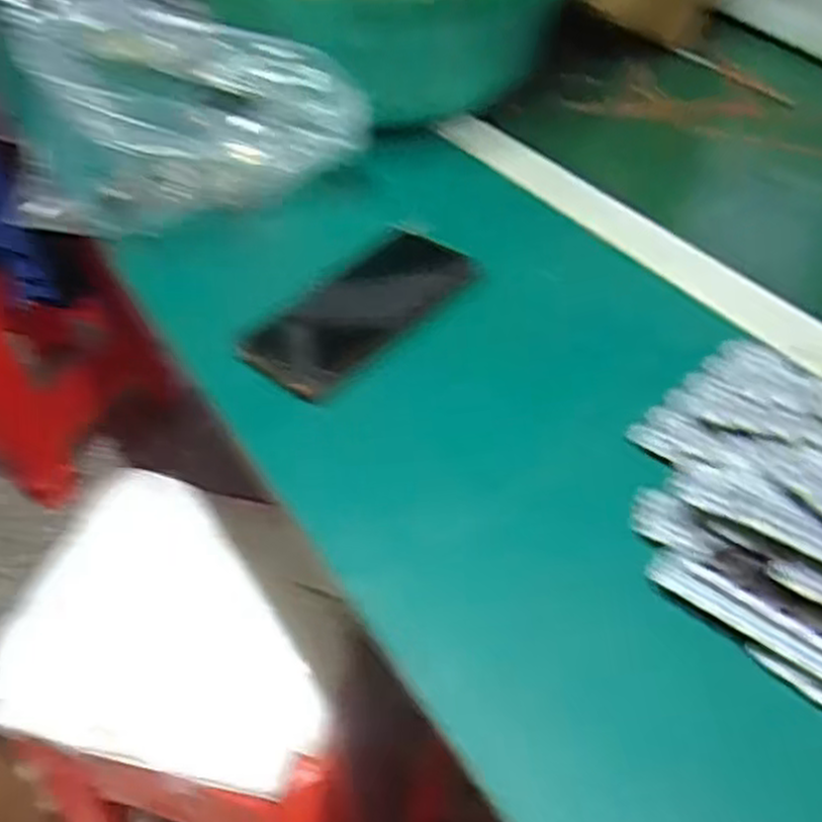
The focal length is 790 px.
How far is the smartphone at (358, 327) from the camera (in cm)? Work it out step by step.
Edge pixels: (267, 378), (445, 245)
Actual span parallel to the image plane ≈ 14.8 cm
Apparent span = √((445 - 267)² + (378 - 245)²) = 222 px
Distance = focal length · actual span / apparent span = 790 · 14.8 / 222 = 52.7 cm
